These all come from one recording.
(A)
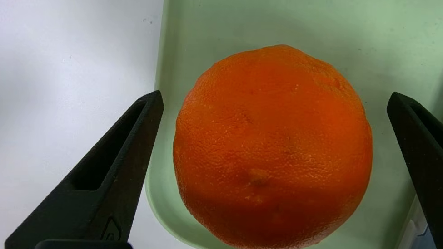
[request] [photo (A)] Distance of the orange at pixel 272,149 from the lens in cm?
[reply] 7.9 cm
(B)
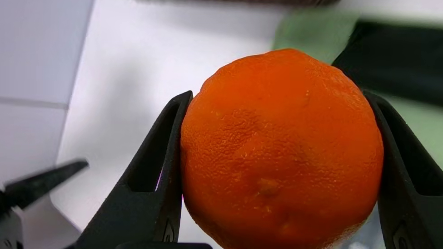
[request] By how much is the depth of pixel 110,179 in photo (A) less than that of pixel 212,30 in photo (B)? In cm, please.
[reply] 33.7 cm
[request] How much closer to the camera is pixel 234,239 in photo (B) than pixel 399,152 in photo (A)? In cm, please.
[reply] 4.8 cm
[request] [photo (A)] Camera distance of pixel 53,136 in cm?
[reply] 21.6 cm
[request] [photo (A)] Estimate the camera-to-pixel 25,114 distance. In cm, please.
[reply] 22.0 cm
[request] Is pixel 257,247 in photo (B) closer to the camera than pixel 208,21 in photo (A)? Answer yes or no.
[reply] yes
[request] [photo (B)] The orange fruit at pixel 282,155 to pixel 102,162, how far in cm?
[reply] 52.3 cm
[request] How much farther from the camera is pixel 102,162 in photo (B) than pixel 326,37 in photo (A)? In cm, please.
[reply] 41.4 cm
